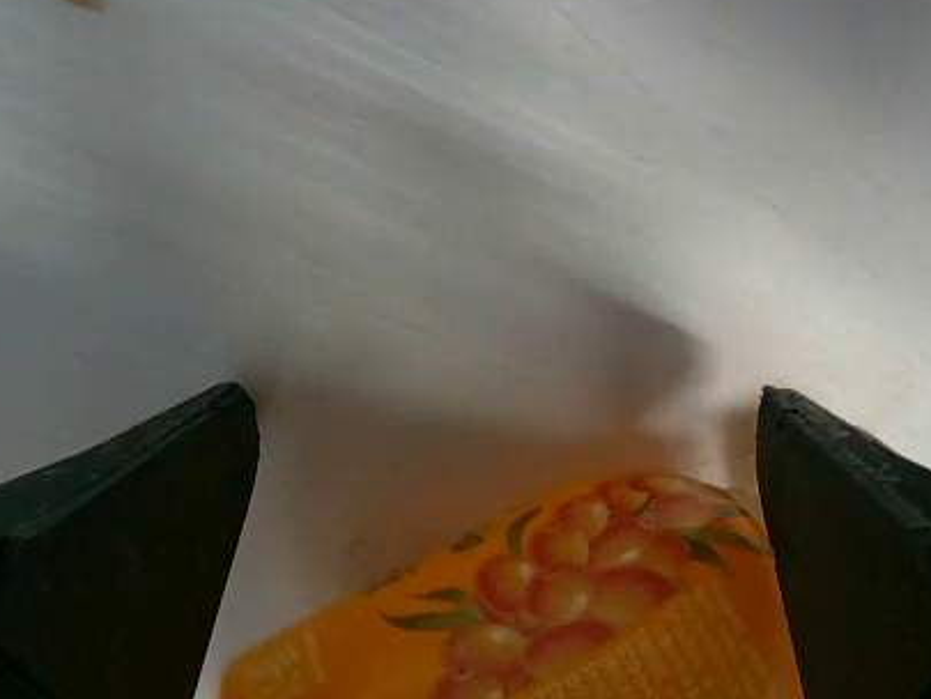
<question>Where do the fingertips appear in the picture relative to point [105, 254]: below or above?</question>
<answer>below</answer>
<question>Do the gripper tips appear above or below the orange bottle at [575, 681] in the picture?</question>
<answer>above</answer>
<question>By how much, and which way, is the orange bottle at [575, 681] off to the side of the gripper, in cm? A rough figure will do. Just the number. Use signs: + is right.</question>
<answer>+1</answer>
